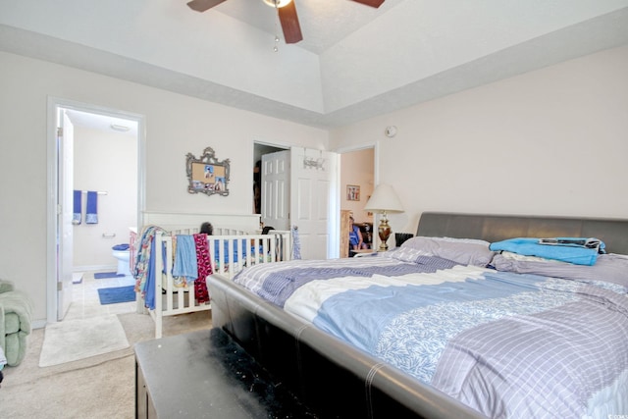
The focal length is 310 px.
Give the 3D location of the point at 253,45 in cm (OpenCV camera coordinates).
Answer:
(-63, -170, 322)

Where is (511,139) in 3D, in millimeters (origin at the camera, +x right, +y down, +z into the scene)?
(1825, -643, 2869)

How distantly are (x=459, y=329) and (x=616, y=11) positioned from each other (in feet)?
7.75

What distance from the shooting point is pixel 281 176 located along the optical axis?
468 centimetres

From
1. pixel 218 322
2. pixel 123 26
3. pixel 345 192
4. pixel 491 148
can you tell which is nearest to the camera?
pixel 218 322

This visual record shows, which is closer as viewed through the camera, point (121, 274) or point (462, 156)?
point (462, 156)

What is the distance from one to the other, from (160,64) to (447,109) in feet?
9.56

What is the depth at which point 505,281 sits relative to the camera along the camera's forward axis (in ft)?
5.89

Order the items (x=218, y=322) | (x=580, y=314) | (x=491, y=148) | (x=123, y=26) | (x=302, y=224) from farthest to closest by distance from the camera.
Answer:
(x=302, y=224), (x=491, y=148), (x=123, y=26), (x=218, y=322), (x=580, y=314)

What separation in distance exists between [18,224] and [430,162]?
4095mm

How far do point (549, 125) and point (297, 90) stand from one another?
2.58 m

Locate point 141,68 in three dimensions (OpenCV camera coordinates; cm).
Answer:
(-161, -132, 291)

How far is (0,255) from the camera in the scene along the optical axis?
2730 millimetres

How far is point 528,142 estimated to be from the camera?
9.07ft

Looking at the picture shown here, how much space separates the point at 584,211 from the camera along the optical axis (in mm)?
2441

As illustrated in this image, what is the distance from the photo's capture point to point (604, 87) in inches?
93.6

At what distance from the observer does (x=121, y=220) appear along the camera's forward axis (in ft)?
18.6

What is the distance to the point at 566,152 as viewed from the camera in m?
2.54

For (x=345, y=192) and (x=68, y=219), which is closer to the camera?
(x=68, y=219)

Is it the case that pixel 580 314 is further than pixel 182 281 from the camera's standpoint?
No

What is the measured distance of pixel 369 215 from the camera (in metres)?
6.43

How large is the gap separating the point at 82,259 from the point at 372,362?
19.9ft

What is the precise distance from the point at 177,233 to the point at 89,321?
114 cm
